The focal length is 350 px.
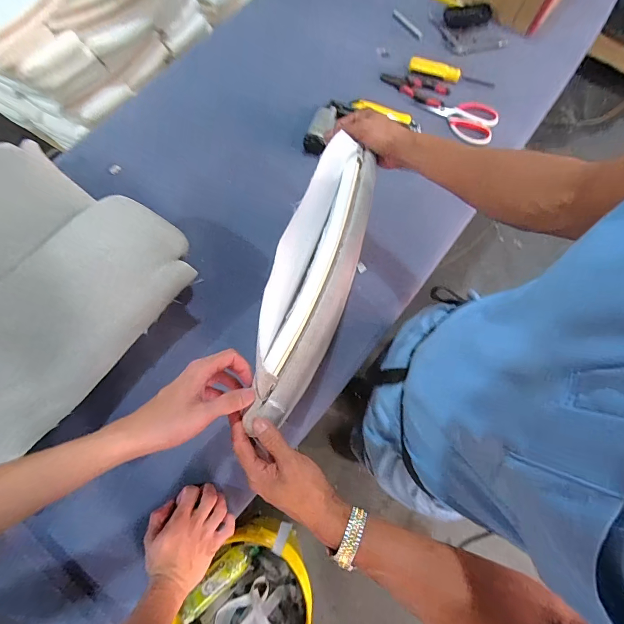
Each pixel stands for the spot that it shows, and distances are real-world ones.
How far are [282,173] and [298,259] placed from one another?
359 millimetres

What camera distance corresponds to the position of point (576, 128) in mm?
1704

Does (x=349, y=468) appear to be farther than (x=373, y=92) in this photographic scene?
Yes

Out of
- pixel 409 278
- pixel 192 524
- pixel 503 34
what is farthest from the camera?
pixel 503 34

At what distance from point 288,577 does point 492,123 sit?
1.146m

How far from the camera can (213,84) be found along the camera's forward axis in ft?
2.446

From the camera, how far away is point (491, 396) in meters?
0.300

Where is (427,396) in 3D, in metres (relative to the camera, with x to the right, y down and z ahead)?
(0.124, 0.091, 0.379)

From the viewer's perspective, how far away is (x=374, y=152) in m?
0.499

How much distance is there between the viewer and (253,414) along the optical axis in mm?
399

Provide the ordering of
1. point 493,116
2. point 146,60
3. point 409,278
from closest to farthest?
point 409,278, point 493,116, point 146,60

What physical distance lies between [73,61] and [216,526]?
134.4cm

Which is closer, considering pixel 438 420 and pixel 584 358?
pixel 584 358

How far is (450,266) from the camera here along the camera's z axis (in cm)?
144.1

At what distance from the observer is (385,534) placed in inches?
13.92

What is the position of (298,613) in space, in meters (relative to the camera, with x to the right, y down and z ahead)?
(-0.031, 0.708, 0.826)

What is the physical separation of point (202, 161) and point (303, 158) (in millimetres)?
207

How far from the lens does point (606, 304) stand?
0.233 m

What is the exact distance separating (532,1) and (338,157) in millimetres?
718

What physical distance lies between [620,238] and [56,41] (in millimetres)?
1423

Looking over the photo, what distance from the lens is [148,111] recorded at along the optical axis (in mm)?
760

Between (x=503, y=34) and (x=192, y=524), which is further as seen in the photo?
(x=503, y=34)

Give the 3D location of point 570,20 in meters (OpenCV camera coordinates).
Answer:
(0.606, -0.684, 0.826)
